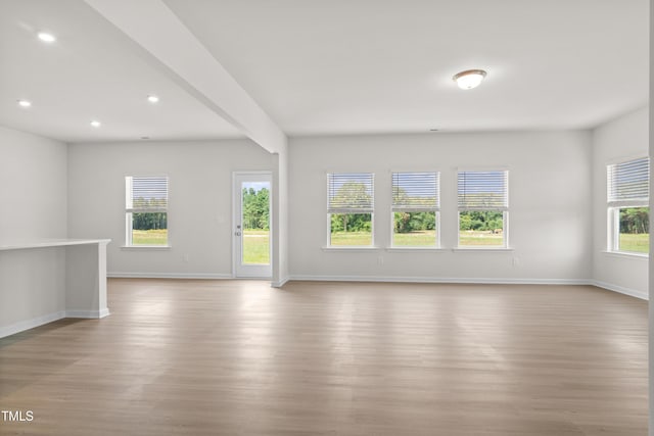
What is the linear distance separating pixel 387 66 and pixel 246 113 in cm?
190

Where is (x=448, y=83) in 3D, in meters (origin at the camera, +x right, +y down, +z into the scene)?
(1.47, -1.64, 4.51)

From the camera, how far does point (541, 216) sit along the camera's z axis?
696cm

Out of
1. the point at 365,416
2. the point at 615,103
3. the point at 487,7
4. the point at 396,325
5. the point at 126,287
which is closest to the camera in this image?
the point at 365,416

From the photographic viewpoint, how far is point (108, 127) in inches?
257

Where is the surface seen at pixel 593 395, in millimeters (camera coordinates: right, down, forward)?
(1780, 1189, 2486)

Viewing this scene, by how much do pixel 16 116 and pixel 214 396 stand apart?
6.03 metres

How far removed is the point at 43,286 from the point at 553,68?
622 centimetres

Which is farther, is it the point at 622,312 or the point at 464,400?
the point at 622,312

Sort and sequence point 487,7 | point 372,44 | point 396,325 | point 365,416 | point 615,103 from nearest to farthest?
point 365,416 < point 487,7 < point 372,44 < point 396,325 < point 615,103

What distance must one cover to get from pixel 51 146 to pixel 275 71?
593cm

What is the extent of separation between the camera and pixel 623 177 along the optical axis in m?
6.07

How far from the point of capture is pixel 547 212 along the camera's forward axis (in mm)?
6957

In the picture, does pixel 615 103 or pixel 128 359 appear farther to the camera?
pixel 615 103

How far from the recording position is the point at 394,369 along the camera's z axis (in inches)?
116

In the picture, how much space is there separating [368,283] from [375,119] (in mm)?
3011

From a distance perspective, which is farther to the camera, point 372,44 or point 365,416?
point 372,44

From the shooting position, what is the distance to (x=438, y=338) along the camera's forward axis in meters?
3.72

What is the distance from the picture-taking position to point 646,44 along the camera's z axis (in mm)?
3463

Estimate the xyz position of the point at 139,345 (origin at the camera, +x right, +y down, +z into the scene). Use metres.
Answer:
(-1.79, 1.22, 3.54)

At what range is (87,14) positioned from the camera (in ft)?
7.14

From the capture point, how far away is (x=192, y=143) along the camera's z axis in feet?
25.2

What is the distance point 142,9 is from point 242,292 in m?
4.49
